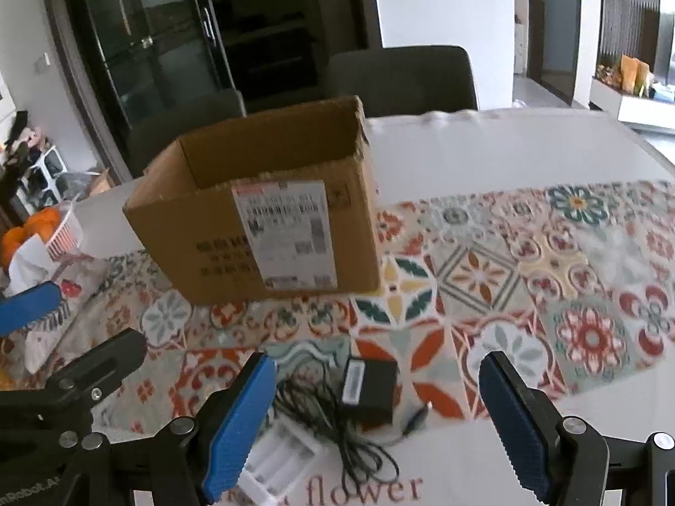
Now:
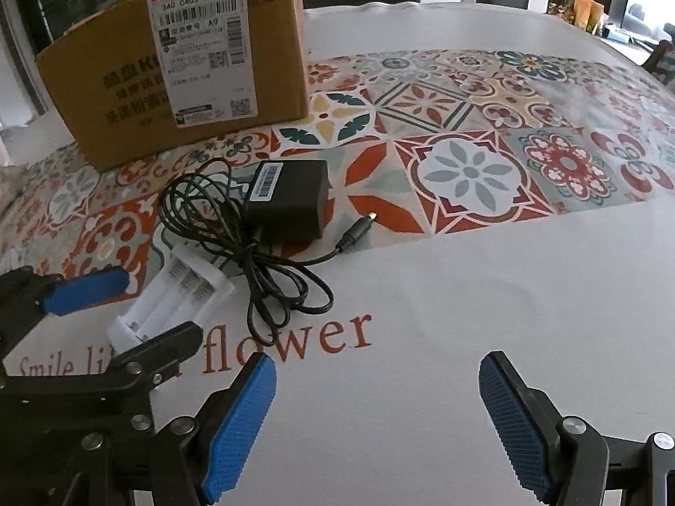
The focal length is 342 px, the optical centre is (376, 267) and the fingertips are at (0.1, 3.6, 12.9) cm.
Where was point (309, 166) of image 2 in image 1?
[385, 370]
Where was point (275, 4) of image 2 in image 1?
[352, 209]
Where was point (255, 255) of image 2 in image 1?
[347, 438]
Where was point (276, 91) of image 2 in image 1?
[354, 273]
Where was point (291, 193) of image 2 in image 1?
[372, 396]
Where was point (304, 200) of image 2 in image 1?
[382, 403]
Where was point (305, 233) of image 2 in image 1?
[381, 419]
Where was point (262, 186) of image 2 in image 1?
[351, 387]
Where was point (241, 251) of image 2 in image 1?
[337, 435]
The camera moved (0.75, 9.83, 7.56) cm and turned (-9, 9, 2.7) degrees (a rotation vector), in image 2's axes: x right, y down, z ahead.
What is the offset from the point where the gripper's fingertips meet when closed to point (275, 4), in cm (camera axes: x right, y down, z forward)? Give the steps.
Same point in image 1: (352, 209)
Lens distortion: too large to triangulate
Depth by eye ≈ 17.7 cm
Right of the camera ≈ -7.1 cm
Down from the camera ≈ -18.3 cm
Offset = (right, down, depth) - fingertips = (-7.1, -18.3, 17.7) - (0.1, 3.6, 12.9) = (-7.2, -21.9, 4.8) cm
Between the fingers? no
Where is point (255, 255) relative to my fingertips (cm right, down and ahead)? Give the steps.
Same point in image 1: (347, 438)
Lens distortion: too large to triangulate
Depth by eye ≈ 16.7 cm
Right of the camera ≈ -6.2 cm
Down from the camera ≈ -0.6 cm
Offset = (right, down, depth) - fingertips = (-6.2, -0.6, 16.7) - (0.1, 3.6, 12.9) = (-6.3, -4.2, 3.8) cm
Between the fingers? no
